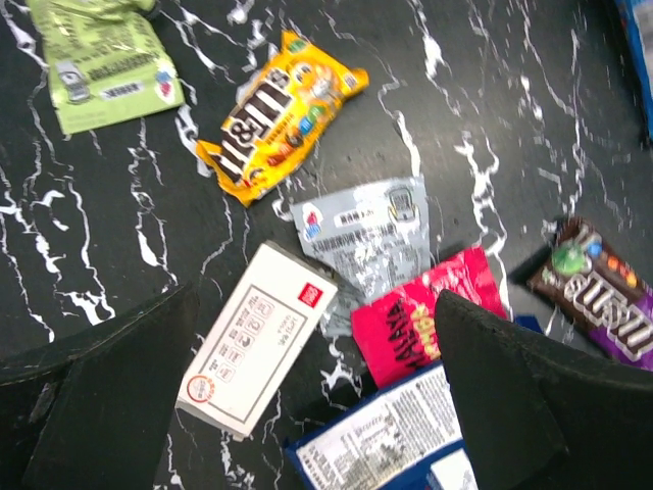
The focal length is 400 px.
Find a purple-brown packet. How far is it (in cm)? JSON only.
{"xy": [584, 276], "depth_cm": 26.0}
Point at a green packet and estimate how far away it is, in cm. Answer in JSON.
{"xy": [112, 74], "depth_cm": 26.5}
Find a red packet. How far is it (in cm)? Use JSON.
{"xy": [395, 336], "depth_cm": 26.2}
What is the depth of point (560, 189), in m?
0.28
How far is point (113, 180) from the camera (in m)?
0.28
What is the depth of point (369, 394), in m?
0.28
